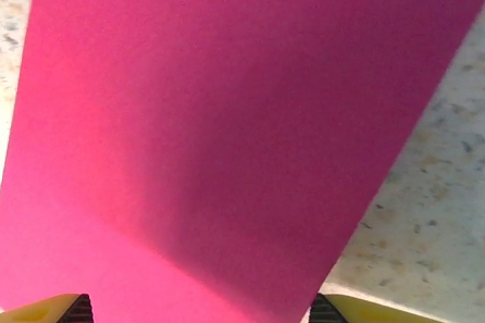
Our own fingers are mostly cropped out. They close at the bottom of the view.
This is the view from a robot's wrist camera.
tool tip to the pink paper sheet at (238,53) along axis = 0.027 metres
TCP aim correction toward the pink paper sheet at (238,53) = right: 0.008 metres and up: 0.051 metres
